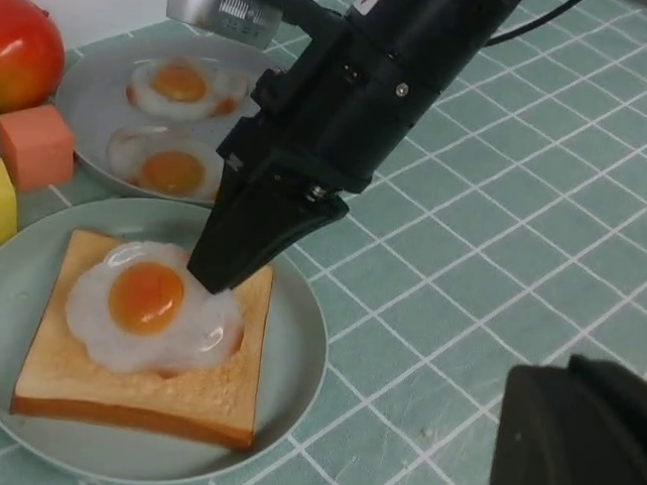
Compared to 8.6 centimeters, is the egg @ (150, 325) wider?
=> no
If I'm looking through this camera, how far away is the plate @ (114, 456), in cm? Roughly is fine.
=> 41 centimeters
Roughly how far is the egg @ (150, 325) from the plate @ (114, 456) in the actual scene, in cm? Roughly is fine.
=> 6 centimeters
